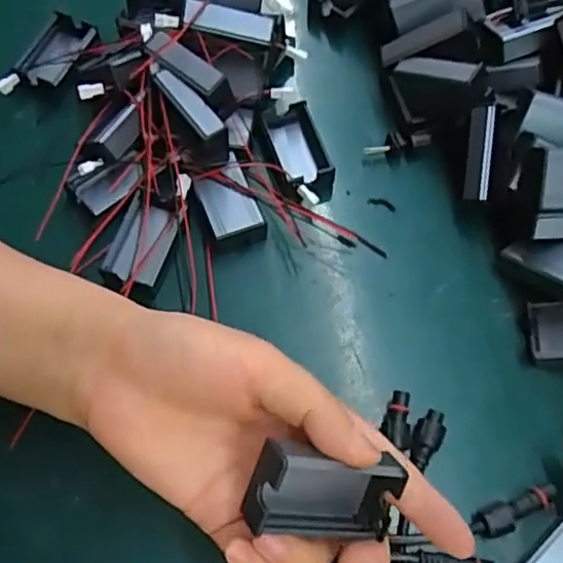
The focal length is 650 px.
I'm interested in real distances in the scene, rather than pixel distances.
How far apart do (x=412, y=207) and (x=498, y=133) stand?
0.059 m

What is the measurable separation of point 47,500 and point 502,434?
0.217m

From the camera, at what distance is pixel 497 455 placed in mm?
311

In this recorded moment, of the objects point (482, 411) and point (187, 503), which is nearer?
point (187, 503)

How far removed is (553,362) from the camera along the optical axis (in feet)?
1.020

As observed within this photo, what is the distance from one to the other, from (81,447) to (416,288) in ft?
0.613

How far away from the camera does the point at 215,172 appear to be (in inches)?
13.70

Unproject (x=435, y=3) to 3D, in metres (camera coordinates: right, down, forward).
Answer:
(0.087, -0.158, 0.371)

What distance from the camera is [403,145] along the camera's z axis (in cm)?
37.4

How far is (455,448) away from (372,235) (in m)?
0.121

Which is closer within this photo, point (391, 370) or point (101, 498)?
point (101, 498)

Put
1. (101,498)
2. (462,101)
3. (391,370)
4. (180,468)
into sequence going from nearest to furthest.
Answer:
(180,468), (101,498), (391,370), (462,101)

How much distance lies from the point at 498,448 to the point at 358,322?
0.300 feet

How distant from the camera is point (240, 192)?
350 mm

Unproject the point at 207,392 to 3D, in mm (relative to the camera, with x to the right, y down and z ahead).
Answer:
(-26, 40, 228)

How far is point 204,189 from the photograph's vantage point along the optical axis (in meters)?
0.351

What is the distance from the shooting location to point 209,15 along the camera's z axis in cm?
35.2

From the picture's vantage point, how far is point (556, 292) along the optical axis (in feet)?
1.061

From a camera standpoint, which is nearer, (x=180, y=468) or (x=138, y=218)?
(x=180, y=468)

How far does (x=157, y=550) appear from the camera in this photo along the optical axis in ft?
0.938

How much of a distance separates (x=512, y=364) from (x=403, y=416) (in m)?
0.069

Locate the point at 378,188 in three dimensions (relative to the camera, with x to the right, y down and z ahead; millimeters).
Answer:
(55, -53, 371)

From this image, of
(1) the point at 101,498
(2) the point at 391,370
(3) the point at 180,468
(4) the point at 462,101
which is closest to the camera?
(3) the point at 180,468
